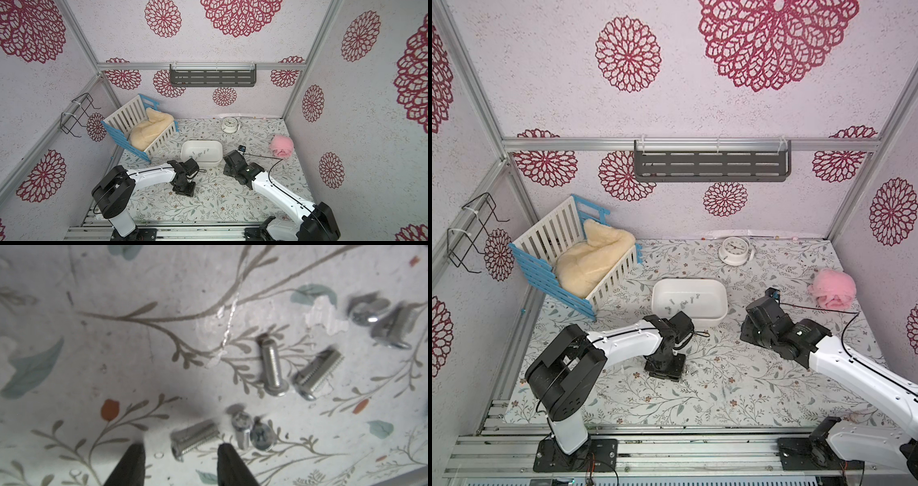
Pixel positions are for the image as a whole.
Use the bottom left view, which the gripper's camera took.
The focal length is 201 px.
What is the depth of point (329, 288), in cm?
7.7
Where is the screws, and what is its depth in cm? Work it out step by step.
Pixel: (195, 438)
Edges: (171, 450), (214, 422)
Apparent size = sqrt((214 - 171)^2 + (450 - 422)^2) = 51 px
Real size ≈ 2.4 cm
Depth = focal length * real size / apparent size = 201 * 2.4 / 51 = 9.5 cm
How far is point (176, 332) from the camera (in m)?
0.074
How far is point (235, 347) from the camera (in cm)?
8.1
